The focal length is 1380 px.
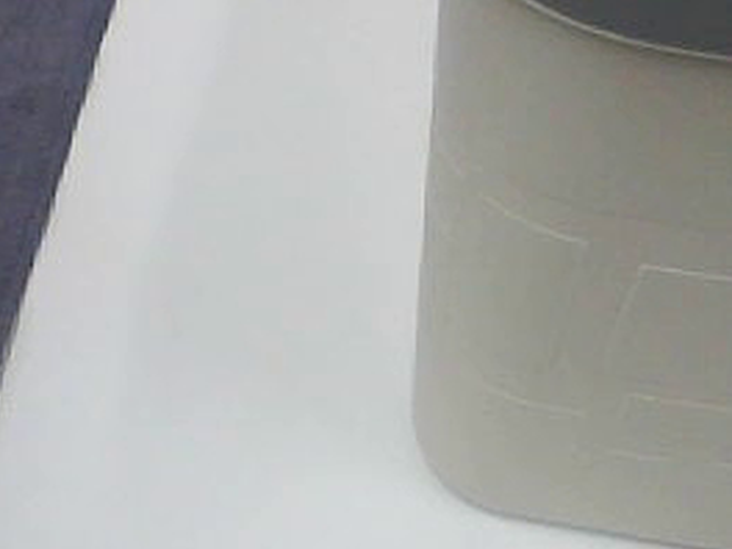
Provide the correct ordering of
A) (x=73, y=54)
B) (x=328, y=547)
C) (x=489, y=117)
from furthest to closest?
(x=73, y=54) → (x=328, y=547) → (x=489, y=117)

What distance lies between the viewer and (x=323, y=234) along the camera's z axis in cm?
46.9

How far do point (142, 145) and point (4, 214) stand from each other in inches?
2.21

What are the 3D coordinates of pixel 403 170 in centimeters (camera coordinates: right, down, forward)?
(1.3, -3.7, 49.1)

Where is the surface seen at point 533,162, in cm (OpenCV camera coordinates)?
(3.4, -2.3, 28.7)

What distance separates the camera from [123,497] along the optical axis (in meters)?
0.398

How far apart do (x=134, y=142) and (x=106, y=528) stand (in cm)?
15.4

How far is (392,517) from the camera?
402 millimetres

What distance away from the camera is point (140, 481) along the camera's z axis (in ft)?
1.319

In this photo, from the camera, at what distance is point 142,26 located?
529 millimetres

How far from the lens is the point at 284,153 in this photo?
49.2 cm

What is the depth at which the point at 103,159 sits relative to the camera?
0.482 metres

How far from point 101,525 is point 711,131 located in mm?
213

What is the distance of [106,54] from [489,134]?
0.261m

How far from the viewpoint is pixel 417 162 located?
1.623 feet

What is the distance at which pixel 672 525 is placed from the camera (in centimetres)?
38.9

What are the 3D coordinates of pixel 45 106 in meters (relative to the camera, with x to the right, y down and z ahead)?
(-0.116, -0.061, 0.498)

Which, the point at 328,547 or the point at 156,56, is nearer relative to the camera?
the point at 328,547

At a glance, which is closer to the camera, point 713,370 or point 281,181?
point 713,370

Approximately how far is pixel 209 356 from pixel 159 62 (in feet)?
0.452

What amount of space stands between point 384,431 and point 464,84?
155 millimetres

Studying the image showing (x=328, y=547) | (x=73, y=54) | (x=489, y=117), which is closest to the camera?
(x=489, y=117)

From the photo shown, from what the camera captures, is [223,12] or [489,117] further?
[223,12]
